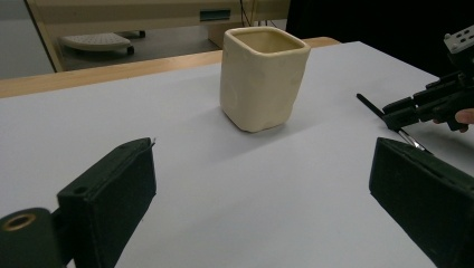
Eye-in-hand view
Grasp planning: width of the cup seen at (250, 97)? Approx. 0.095 m
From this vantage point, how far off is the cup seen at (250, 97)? Approx. 0.269 m
